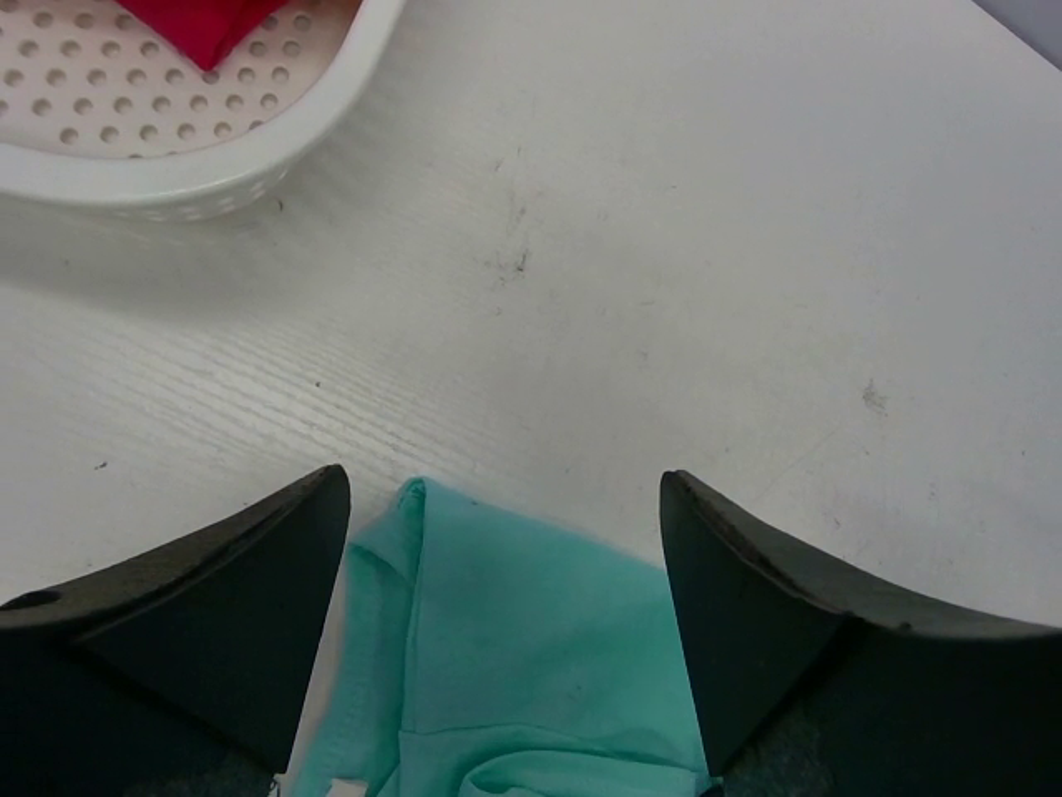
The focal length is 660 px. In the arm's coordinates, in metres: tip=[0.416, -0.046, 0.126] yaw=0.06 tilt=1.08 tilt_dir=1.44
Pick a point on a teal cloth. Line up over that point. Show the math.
Teal cloth: pixel (515, 668)
Spot straight below the gripper: (423, 492)
Error right in the image: about 0.038 m
Error up in the image: about -0.066 m
Image right, in the arm's axes = (cos(yaw), sin(yaw)) = (cos(0.06), sin(0.06)) = (0.998, 0.060)
Image up, in the arm's axes = (-sin(yaw), cos(yaw)) = (-0.060, 0.998)
Move = error right * image right + error up * image up = 0.038 * (0.998, 0.060) + (-0.066) * (-0.060, 0.998) = (0.042, -0.064) m
New position = tip + move = (0.416, -0.046) + (0.042, -0.064) = (0.458, -0.110) m
Distance to move = sqrt(0.042^2 + (-0.064)^2) = 0.077 m
Lined up before the move (within 0.02 m)? 0.077 >= 0.02, so no
